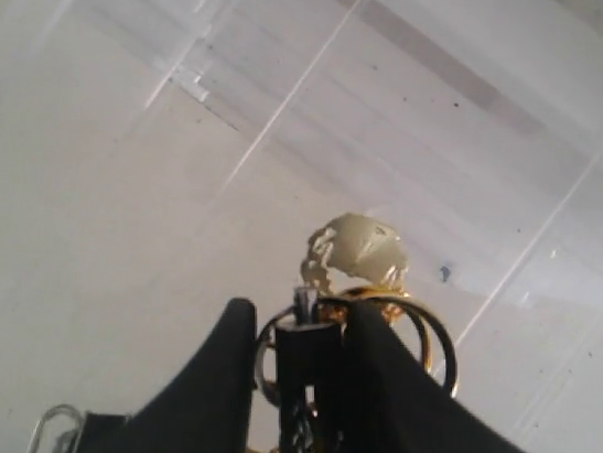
**Question:** Seen from the camera, which is farther off, pixel column 305, row 319 or pixel column 21, row 408?
**Answer:** pixel column 21, row 408

**Question:** How far is pixel column 164, row 440 from pixel column 236, row 359?
**Answer:** 0.024 m

**Question:** Determine whether pixel column 236, row 359 is positioned at a distance of less than 0.23 m from the camera. Answer yes or no.
**Answer:** yes

**Question:** Tell me if pixel column 164, row 440 is nearer to the camera than 0.045 m. Answer yes or no.
**Answer:** no

